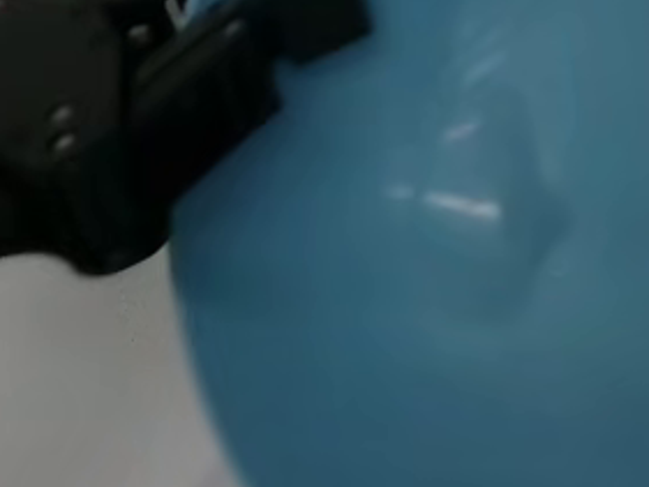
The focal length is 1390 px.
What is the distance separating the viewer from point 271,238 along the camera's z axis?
0.346 m

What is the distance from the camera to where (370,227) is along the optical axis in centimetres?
34.6

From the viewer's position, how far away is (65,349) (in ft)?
1.705

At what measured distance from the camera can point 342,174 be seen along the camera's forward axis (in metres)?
0.347

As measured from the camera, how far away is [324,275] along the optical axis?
346 mm

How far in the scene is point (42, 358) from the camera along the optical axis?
1.731 feet
